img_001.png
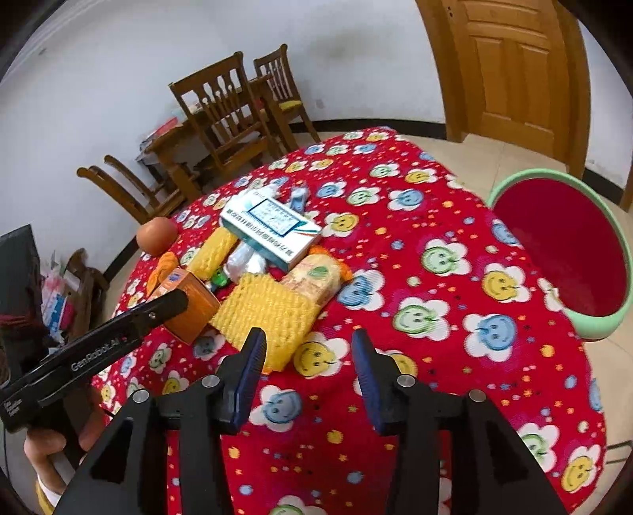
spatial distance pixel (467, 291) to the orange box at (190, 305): 0.21 m
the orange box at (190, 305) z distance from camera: 0.18 m
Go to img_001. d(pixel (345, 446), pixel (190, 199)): 1.32 m
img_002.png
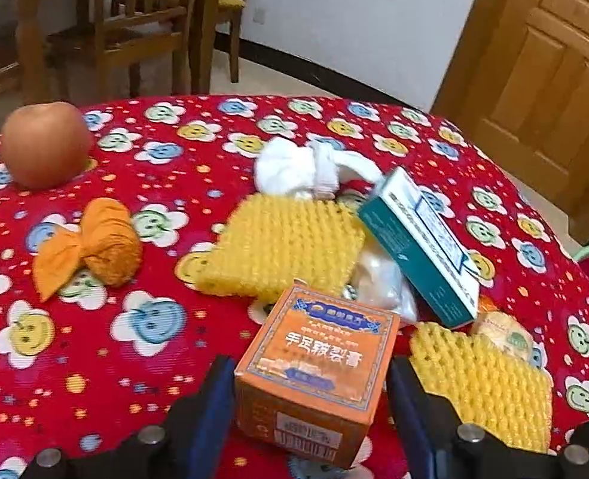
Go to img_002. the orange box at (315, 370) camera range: 0.11 m
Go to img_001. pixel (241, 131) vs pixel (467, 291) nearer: Pixel (467, 291)
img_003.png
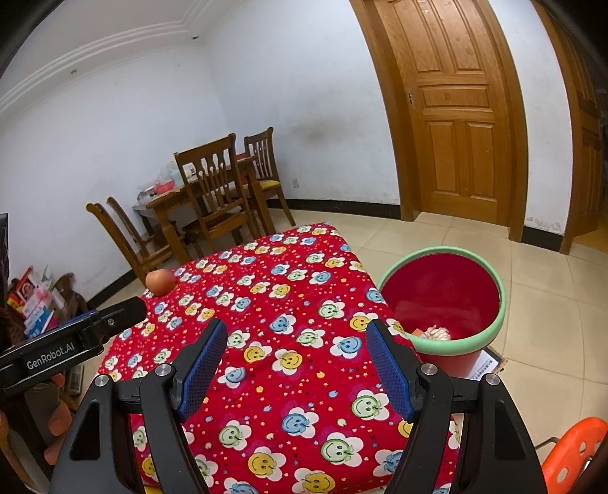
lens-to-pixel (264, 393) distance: 0.24 m
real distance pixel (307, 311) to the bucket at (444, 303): 0.33 m
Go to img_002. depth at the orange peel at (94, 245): 0.18 m
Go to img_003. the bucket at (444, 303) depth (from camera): 0.45 m
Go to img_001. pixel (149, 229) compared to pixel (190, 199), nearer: Pixel (149, 229)
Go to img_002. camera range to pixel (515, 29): 1.27 m
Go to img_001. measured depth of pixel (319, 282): 0.18 m
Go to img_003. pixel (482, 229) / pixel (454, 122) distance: 0.78 m
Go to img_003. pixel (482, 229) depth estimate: 1.29 m
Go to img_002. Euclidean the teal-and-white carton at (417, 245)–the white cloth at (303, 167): 0.09 m
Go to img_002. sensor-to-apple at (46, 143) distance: 0.21 m
